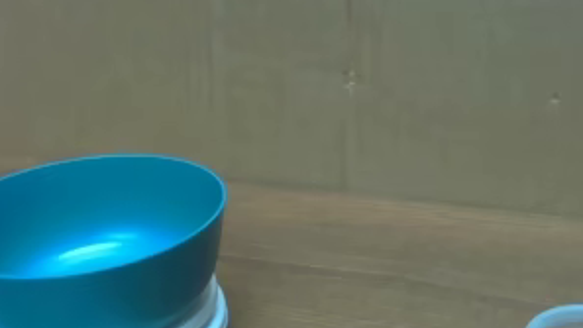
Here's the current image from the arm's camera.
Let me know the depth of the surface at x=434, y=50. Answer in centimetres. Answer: 58.5 centimetres
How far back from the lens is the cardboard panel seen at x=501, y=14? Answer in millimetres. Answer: 555 millimetres
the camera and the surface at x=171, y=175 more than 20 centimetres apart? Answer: yes
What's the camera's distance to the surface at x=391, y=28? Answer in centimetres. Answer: 59.2 centimetres
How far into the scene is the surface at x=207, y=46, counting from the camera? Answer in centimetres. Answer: 66.2 centimetres
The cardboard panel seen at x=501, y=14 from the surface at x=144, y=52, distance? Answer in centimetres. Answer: 36.3 centimetres
